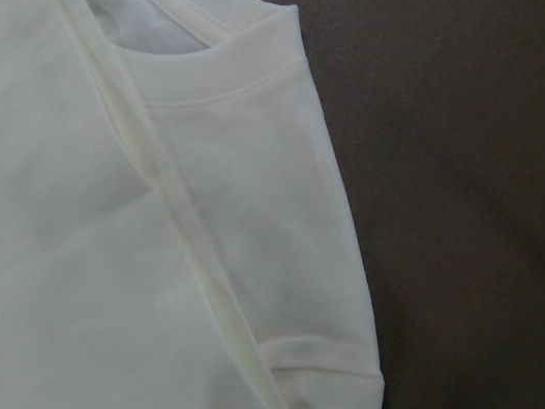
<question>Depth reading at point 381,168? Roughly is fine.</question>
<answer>17 cm</answer>
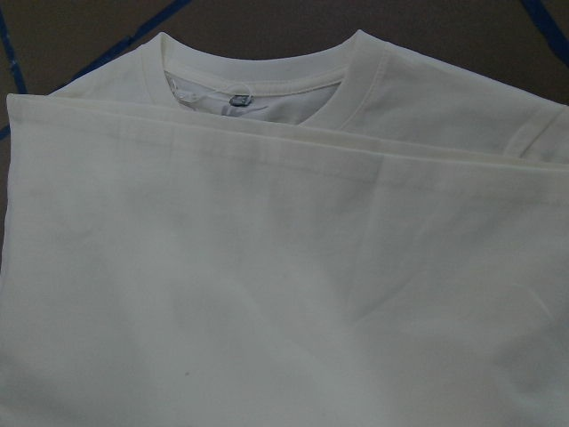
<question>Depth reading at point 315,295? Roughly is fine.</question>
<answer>28 cm</answer>
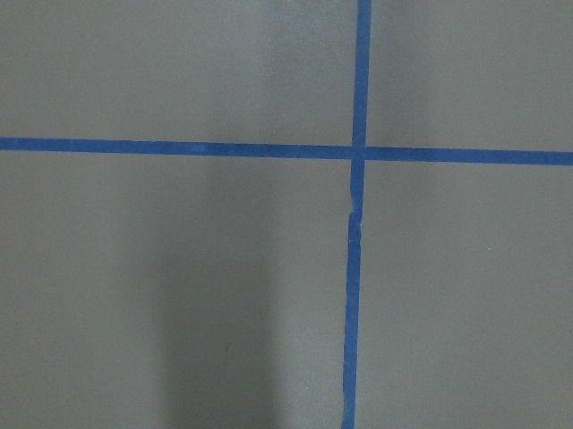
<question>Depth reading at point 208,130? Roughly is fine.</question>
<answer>32 cm</answer>
